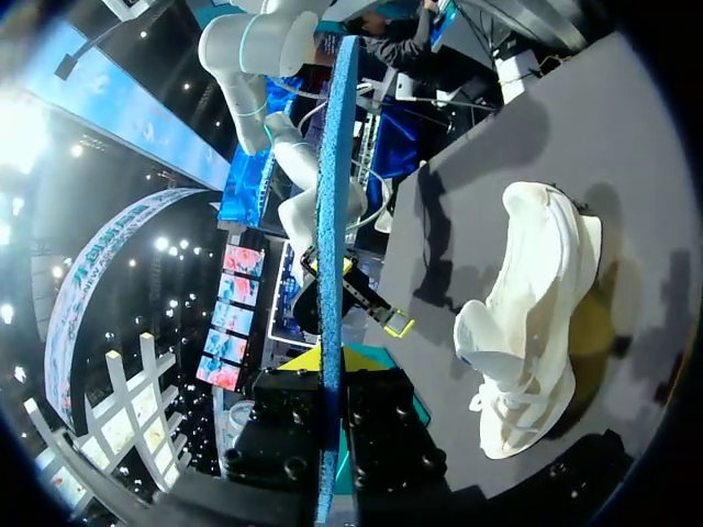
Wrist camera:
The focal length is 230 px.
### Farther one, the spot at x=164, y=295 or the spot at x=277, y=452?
spot at x=164, y=295

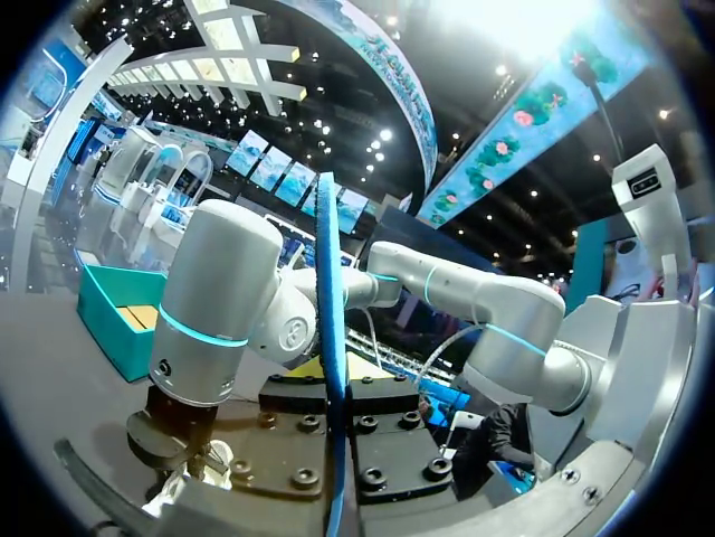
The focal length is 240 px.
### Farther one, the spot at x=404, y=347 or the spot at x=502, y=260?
spot at x=502, y=260

